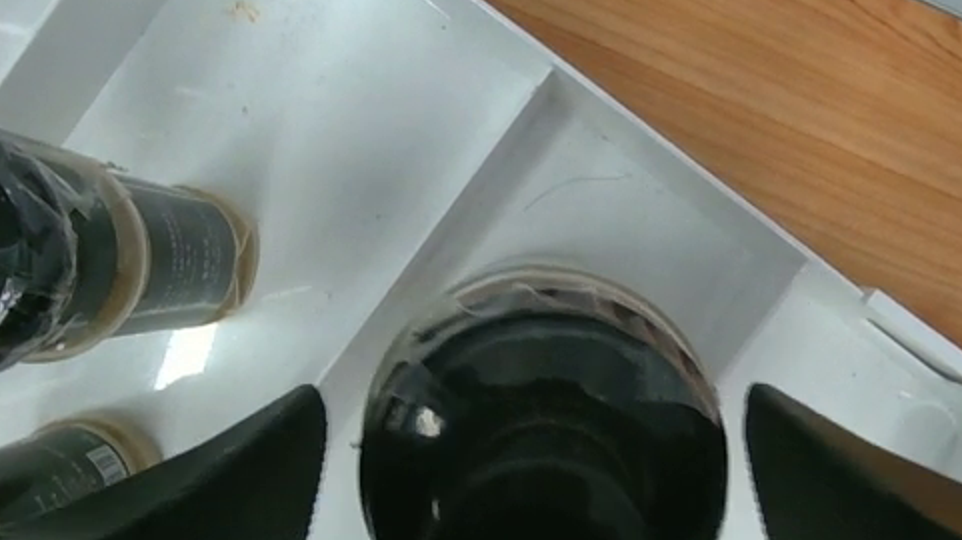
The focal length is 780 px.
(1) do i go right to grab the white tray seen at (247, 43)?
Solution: No.
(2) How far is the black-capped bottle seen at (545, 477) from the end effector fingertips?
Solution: 6.8 centimeters.
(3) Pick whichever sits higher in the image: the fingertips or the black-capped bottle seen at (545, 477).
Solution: The fingertips.
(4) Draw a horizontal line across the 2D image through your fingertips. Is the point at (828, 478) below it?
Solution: Yes.
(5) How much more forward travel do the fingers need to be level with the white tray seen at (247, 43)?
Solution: 11.2 centimeters.
